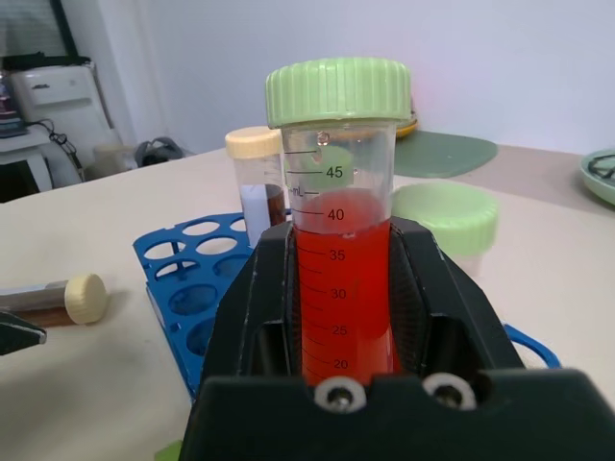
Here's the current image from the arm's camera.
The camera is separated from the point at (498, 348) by 6 centimetres.
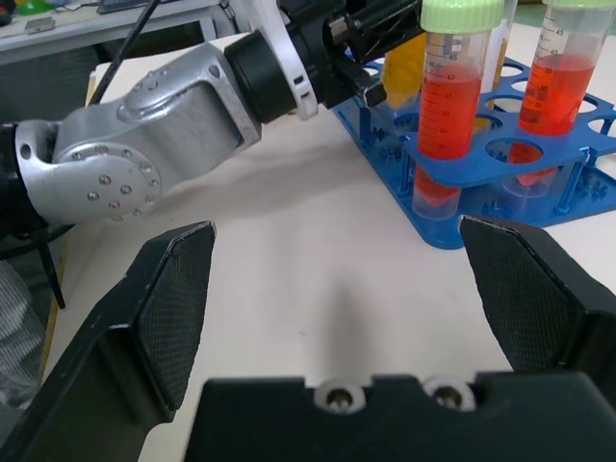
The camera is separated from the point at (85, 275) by 23 centimetres.
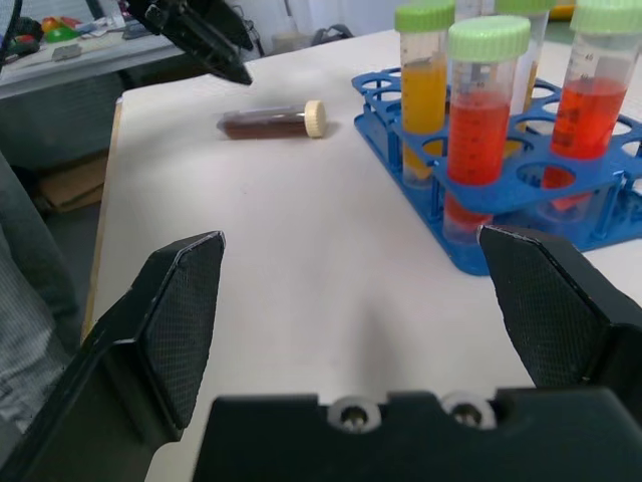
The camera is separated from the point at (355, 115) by 40 centimetres.
